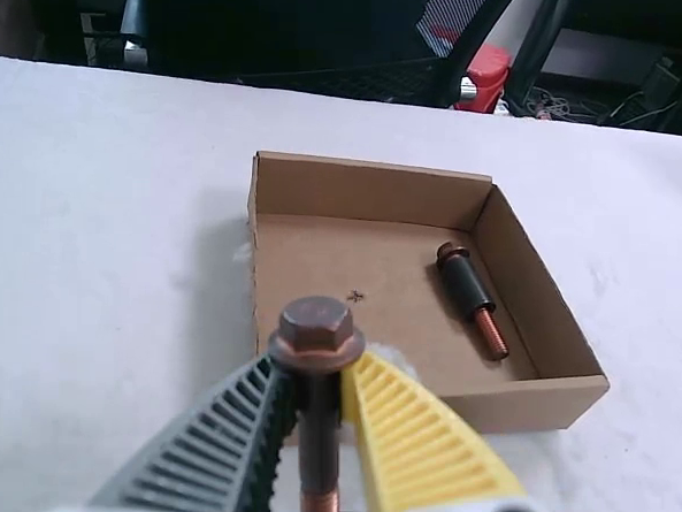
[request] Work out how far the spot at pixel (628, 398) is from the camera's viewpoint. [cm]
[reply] 27.1
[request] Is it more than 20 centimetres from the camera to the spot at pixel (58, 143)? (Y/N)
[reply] Y
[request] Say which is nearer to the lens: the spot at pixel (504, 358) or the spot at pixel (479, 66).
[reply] spot at pixel (504, 358)
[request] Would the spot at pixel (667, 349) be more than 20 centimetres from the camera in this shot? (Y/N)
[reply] Y
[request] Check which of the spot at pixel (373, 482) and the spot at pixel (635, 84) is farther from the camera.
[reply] spot at pixel (635, 84)
